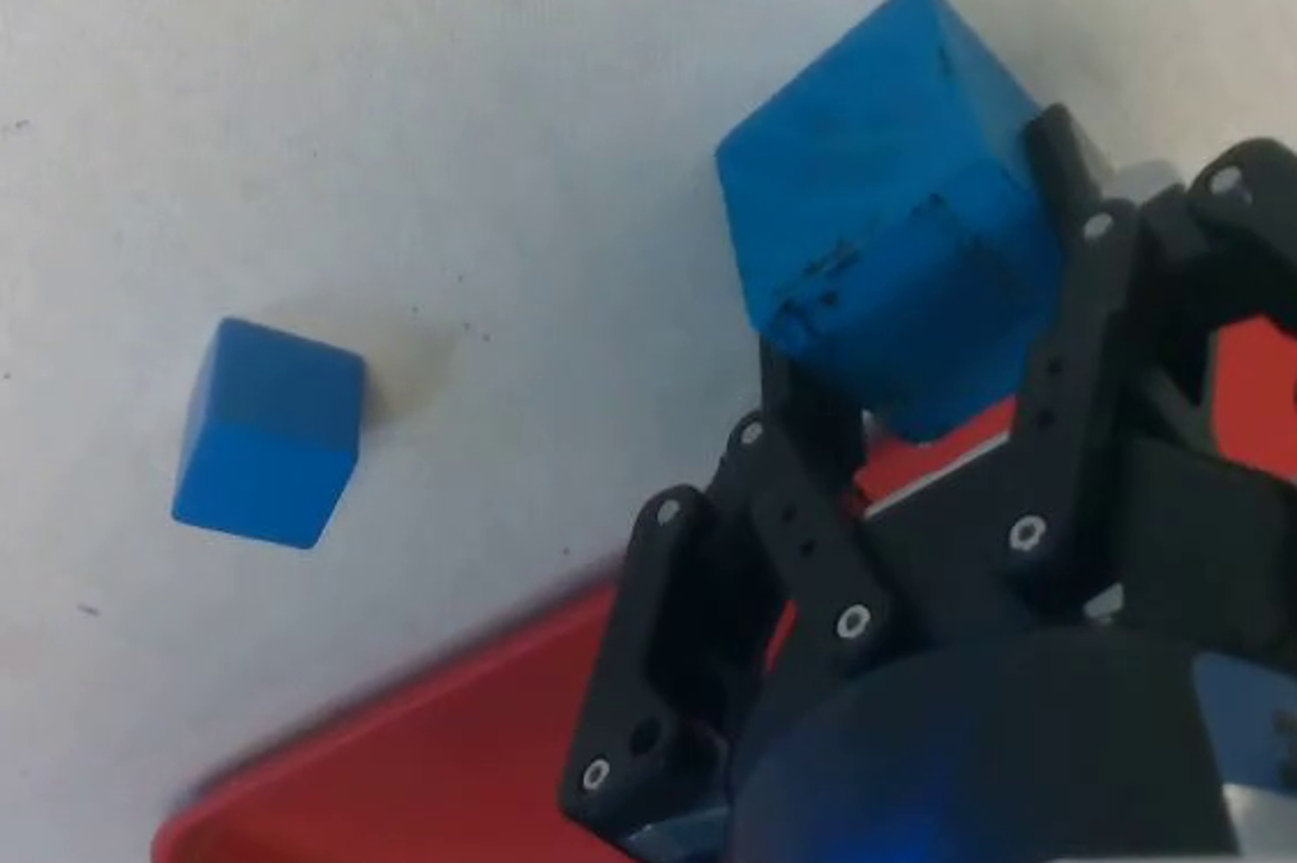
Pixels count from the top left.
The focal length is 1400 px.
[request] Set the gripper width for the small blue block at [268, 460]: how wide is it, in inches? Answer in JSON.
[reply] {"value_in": 1.2}
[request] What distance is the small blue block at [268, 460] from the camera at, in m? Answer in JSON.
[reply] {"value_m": 0.263}
